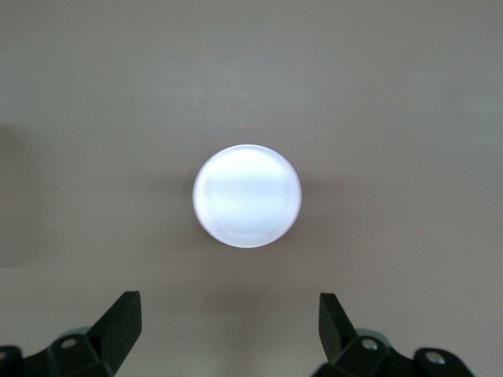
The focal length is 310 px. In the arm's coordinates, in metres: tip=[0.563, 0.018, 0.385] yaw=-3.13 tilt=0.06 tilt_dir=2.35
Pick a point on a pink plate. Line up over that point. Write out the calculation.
Pink plate: at (247, 197)
Where the gripper would land: (236, 189)
Error right in the picture: about 0.021 m
Error up in the picture: about -0.014 m
Picture right, in the arm's axes = (cos(yaw), sin(yaw)) = (cos(-3.13), sin(-3.13)) = (-1.000, -0.012)
Picture up, in the arm's axes = (-sin(yaw), cos(yaw)) = (0.012, -1.000)
Move = error right * picture right + error up * picture up = 0.021 * (-1.000, -0.012) + (-0.014) * (0.012, -1.000) = (-0.021, 0.014) m
New position = tip + move = (0.563, 0.018) + (-0.021, 0.014) = (0.542, 0.032) m
Distance to move = sqrt((-0.021)^2 + 0.014^2) = 0.025 m
Lined up before the move (within 0.02 m)? 0.025 >= 0.02, so no
